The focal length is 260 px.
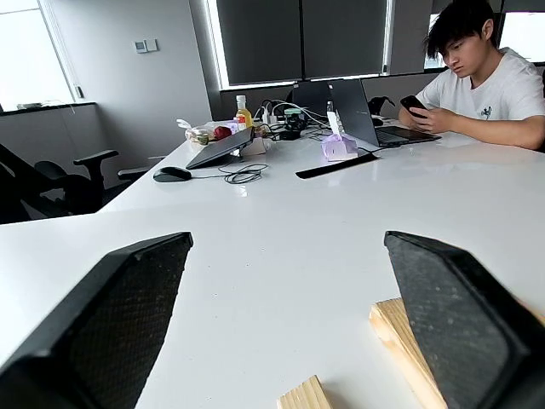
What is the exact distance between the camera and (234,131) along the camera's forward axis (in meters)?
1.19

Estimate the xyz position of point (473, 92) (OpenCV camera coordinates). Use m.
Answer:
(0.722, -0.484, 0.968)

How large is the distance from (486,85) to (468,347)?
1228 mm

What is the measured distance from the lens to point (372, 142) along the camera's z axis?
0.86 meters

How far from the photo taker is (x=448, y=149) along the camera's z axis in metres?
0.90

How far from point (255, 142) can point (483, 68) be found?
857mm

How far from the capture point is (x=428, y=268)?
0.07m

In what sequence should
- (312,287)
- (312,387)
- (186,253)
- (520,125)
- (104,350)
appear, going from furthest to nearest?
1. (520,125)
2. (312,287)
3. (312,387)
4. (186,253)
5. (104,350)

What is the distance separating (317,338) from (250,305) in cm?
8.9

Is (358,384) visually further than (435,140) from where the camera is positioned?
No

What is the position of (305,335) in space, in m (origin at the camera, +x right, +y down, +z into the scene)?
(0.025, 0.118, 0.267)

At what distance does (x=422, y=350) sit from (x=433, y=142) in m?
1.09

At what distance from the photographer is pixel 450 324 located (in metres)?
0.06

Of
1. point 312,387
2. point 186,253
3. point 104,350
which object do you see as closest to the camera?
point 104,350

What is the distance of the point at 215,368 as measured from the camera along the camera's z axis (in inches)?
9.43

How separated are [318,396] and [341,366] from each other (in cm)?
4.9

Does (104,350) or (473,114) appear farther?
(473,114)

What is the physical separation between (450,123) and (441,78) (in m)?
0.32

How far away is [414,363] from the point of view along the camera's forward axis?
0.678 ft

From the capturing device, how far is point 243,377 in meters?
0.23

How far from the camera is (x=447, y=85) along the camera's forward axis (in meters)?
1.06

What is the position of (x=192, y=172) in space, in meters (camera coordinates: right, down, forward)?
(-0.293, -0.163, 0.861)

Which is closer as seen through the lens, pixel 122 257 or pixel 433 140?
pixel 122 257
